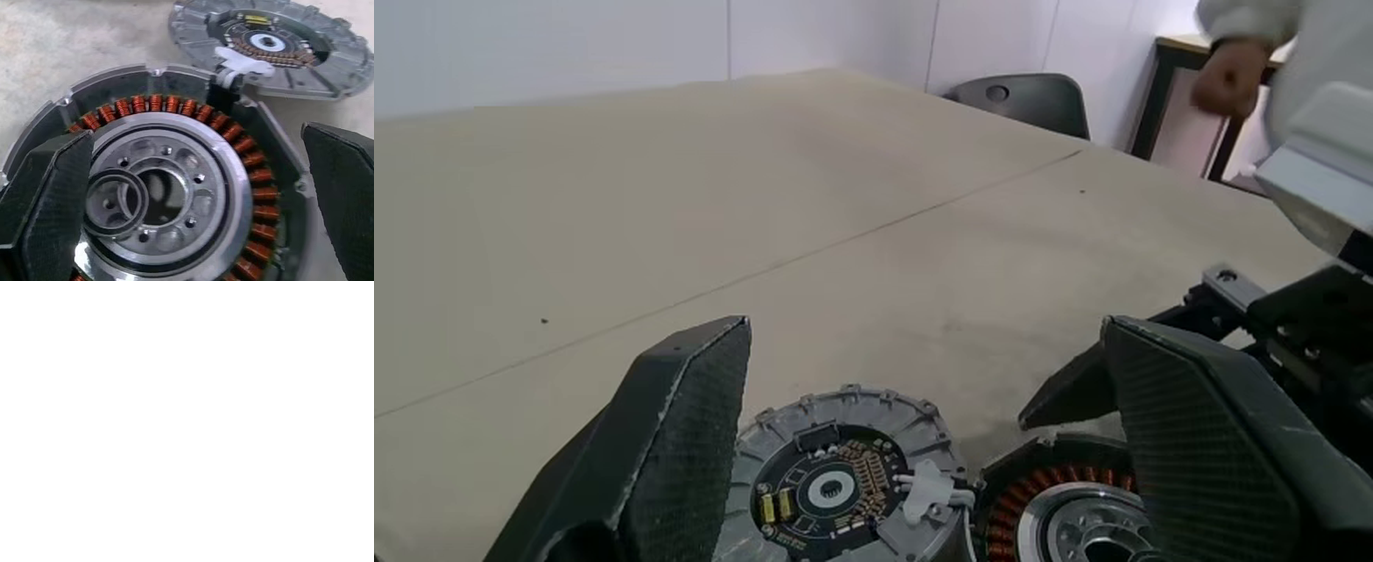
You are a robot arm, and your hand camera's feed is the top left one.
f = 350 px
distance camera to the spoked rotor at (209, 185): 110mm
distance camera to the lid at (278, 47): 150mm
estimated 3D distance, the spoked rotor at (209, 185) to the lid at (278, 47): 75mm
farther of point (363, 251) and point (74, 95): point (74, 95)
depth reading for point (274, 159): 117mm
